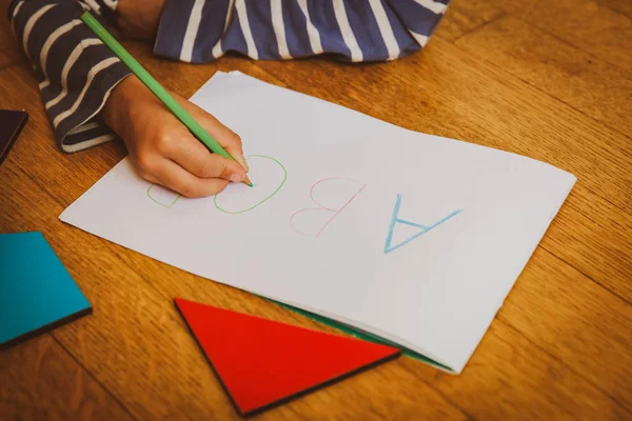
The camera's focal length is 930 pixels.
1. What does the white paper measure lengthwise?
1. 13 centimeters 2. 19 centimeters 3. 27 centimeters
3
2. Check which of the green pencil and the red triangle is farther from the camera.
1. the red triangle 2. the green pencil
2
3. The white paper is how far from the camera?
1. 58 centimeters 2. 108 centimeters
1
